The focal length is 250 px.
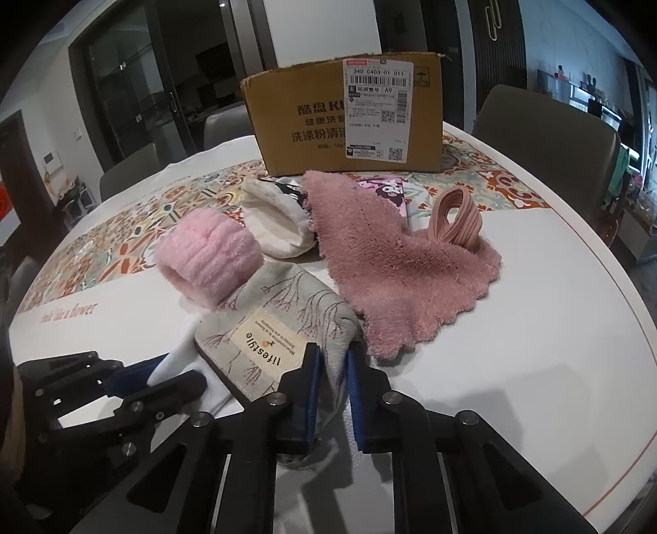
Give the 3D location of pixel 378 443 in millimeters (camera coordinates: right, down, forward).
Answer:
(14, 48, 65)

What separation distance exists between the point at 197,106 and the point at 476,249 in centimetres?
415.9

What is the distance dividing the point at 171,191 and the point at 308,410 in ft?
1.727

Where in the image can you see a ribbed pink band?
(456, 218)

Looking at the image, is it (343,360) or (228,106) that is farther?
(228,106)

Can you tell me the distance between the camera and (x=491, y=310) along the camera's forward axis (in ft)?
0.448

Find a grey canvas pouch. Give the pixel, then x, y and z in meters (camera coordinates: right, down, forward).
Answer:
(283, 325), at (-0.025, 0.021, 0.126)

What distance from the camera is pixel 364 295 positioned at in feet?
0.489

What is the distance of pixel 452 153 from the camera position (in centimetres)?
31.5

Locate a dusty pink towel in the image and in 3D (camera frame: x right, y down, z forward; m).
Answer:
(394, 263), at (0.038, -0.012, 0.150)

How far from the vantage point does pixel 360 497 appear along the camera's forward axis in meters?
0.082

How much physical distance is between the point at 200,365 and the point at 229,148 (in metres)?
0.615

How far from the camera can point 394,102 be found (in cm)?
21.3

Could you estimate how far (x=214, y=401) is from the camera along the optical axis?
121 mm

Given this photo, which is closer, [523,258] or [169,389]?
[169,389]

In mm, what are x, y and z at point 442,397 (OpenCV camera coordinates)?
(55, 57, 109)

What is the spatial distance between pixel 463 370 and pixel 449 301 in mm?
43

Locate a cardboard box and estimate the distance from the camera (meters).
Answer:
(329,119), 0.245 meters

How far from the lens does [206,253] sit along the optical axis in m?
0.139

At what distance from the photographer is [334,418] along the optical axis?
4.35 inches

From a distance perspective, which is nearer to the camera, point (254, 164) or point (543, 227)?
point (543, 227)
